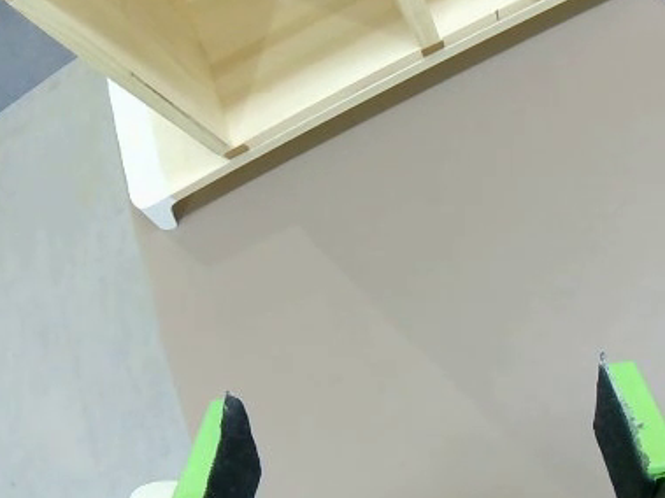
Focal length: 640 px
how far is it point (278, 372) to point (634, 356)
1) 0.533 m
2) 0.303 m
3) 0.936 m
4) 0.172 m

2

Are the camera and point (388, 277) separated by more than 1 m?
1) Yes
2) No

2

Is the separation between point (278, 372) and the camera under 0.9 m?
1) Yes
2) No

1

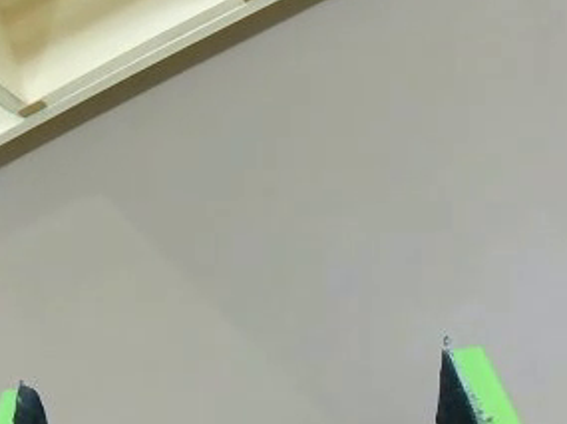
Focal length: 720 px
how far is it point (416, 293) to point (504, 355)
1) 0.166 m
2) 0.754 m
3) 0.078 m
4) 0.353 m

3

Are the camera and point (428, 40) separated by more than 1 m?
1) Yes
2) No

2

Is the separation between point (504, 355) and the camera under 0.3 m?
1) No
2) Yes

1

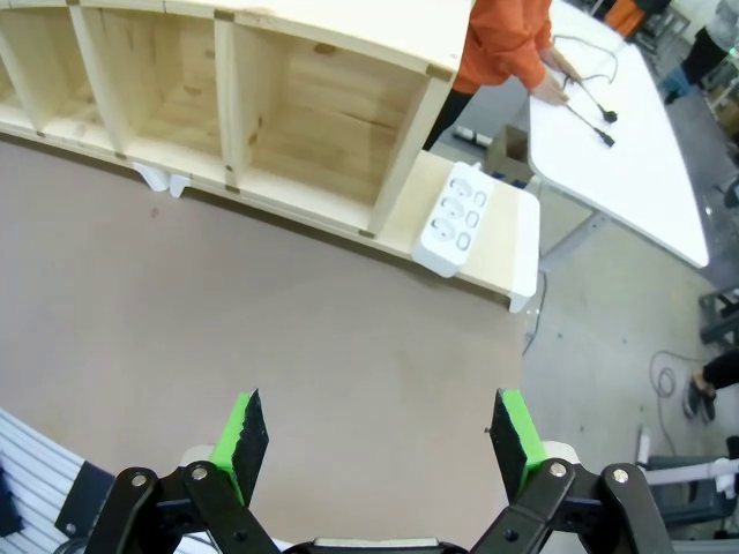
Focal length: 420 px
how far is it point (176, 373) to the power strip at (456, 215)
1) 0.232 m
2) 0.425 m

2

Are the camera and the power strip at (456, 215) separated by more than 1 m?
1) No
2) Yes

1

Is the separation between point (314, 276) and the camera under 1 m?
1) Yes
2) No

1

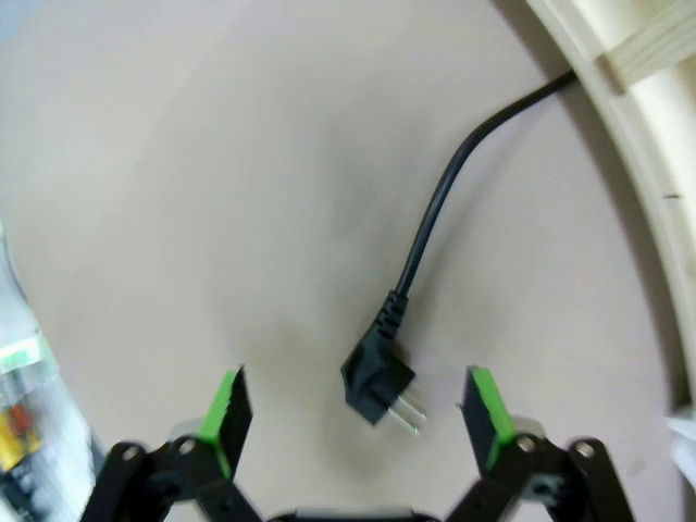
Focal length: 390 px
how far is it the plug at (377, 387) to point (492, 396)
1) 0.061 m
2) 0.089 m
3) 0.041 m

2

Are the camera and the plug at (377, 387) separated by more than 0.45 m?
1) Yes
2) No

2

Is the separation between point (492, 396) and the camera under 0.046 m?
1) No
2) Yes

1

